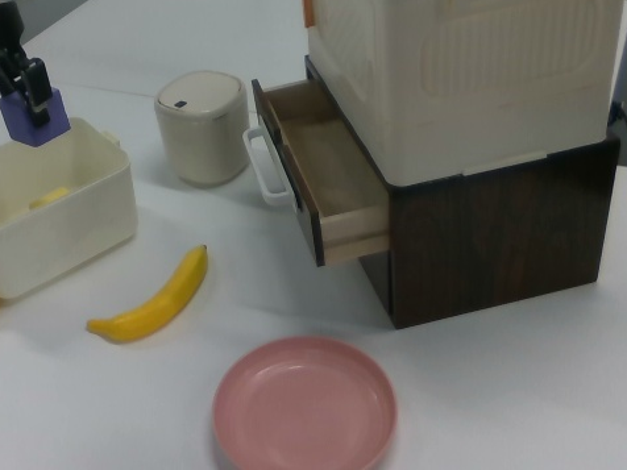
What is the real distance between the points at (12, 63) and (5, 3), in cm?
7.2
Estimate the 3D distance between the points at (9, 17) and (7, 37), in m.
0.023
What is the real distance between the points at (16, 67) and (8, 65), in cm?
1.0
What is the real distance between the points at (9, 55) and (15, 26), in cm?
3.5
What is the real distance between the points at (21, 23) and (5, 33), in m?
0.031
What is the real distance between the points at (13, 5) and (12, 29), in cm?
2.8
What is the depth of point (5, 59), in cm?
96.5
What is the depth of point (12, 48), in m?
0.954
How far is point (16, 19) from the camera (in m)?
0.951
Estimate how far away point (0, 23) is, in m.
0.932
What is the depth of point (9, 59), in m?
0.958
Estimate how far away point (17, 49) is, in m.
0.960
